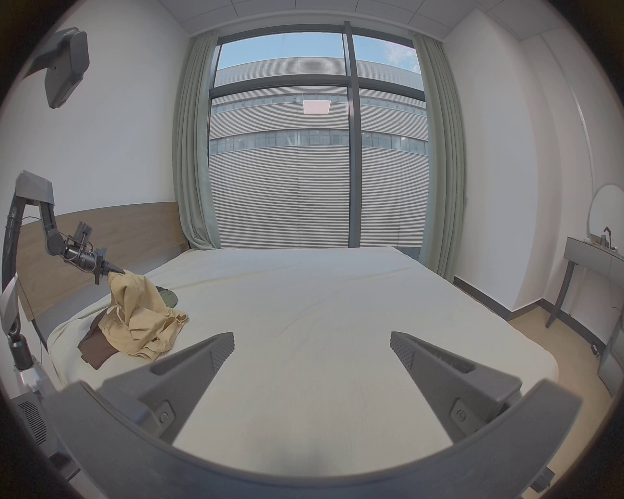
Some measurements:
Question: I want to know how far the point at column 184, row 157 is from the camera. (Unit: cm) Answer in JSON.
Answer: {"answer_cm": 114.5}

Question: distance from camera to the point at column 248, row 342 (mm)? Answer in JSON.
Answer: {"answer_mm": 449}

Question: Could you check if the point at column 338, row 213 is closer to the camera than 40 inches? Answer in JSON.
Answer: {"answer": false}

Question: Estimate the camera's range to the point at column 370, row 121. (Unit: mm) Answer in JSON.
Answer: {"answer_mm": 1244}

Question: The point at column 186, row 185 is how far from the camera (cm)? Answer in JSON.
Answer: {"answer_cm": 121.1}

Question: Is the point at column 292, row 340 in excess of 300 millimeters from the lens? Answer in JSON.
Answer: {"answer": true}

